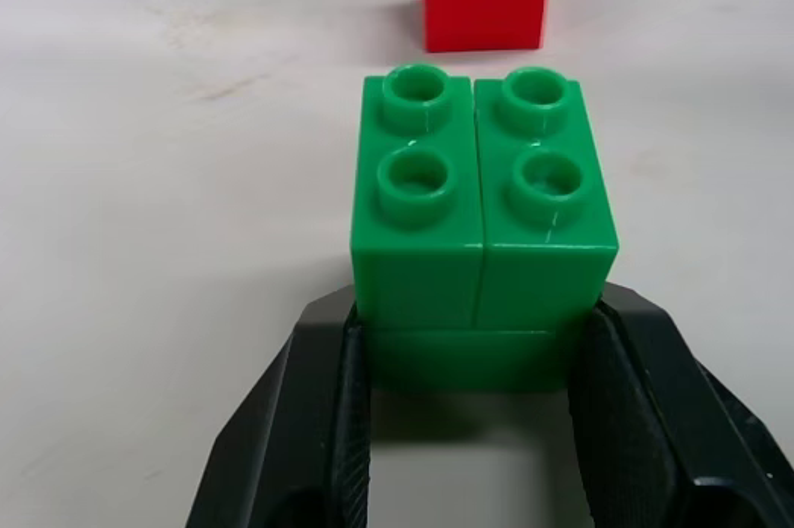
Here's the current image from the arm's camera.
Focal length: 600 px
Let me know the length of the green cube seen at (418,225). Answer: 3.9 cm
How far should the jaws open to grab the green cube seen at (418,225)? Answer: 1.6 cm
